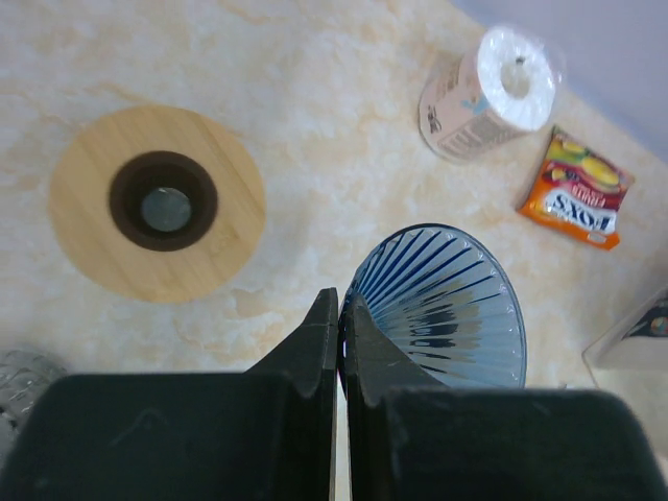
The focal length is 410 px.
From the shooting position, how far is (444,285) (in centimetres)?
17.9

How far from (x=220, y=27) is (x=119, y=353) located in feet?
1.085

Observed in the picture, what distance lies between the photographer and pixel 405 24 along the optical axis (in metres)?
0.502

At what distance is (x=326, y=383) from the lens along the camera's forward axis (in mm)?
73

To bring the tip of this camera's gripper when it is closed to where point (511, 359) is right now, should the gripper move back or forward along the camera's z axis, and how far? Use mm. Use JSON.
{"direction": "forward", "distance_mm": 19}

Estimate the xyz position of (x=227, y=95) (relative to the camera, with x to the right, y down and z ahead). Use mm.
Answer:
(-113, -157, 408)

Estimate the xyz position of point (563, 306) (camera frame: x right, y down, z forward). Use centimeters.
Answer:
(30.0, 7.4, 54.2)

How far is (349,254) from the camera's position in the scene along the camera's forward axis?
0.436 metres

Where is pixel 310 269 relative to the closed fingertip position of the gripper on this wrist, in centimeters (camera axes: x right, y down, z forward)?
(-3.0, 0.0, 26.9)

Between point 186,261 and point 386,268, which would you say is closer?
point 386,268

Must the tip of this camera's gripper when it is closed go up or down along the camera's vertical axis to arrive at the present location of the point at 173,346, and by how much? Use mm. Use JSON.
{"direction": "down", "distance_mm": 66}

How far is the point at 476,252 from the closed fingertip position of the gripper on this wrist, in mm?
64

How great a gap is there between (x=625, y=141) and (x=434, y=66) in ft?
1.176

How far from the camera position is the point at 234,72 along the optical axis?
414 millimetres

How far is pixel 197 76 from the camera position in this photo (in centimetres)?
40.0

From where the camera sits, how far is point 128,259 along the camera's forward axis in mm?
231

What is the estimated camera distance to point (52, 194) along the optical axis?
220mm

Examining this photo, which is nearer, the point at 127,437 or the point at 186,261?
the point at 127,437

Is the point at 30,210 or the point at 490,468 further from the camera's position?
the point at 30,210

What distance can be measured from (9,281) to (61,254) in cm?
4.1

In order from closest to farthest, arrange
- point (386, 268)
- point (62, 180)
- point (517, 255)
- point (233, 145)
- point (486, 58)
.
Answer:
point (386, 268) < point (62, 180) < point (233, 145) < point (486, 58) < point (517, 255)

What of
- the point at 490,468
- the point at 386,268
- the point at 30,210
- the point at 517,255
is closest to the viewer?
the point at 490,468

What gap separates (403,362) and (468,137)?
1.328 ft

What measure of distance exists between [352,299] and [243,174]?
154 mm

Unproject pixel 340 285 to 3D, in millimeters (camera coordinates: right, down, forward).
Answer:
(2, 36, 429)

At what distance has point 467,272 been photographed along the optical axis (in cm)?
17.6

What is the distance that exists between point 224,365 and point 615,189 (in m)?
0.514
